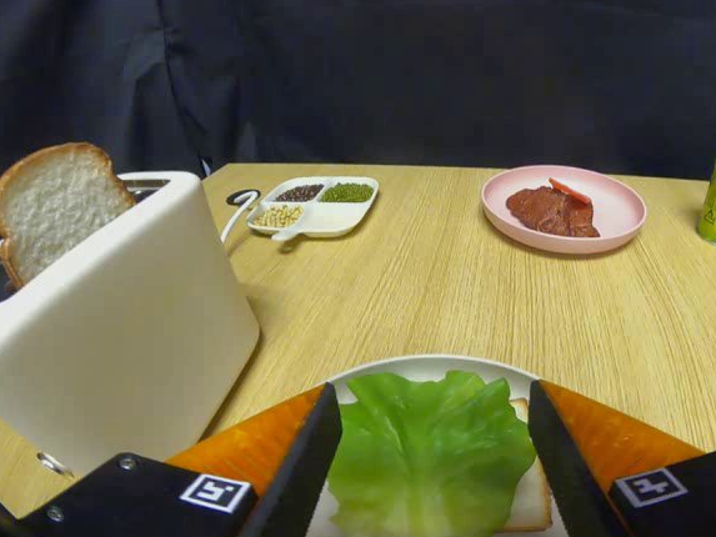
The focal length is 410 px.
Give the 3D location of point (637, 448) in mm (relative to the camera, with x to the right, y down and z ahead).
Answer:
(70, 59, 81)

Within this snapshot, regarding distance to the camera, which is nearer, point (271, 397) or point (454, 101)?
point (271, 397)

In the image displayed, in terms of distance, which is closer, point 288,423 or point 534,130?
point 288,423

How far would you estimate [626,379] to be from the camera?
9.93 inches

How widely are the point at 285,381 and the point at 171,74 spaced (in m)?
0.901

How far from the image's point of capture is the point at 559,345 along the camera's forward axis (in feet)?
0.984

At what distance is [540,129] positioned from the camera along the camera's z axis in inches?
25.18

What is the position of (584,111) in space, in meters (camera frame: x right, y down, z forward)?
(0.385, -0.309, 0.582)

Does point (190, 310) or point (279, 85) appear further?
point (279, 85)

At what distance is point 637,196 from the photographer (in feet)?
1.427

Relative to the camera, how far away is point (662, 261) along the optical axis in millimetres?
368

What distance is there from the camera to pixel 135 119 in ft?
2.658

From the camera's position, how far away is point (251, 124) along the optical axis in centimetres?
92.2

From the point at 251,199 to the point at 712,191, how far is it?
58.8cm

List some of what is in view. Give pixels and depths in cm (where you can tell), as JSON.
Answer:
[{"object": "bread slice", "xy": [530, 501], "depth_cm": 17.6}, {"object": "green lettuce leaf", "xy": [426, 470]}, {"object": "round white plate", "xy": [425, 369], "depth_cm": 27.1}, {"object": "cream toaster", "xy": [123, 331], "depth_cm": 18.9}, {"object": "wooden bench", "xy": [674, 319], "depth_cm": 29.1}]

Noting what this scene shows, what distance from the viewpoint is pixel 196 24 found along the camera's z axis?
756mm

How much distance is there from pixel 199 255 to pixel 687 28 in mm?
776

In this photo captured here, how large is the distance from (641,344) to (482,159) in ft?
1.810
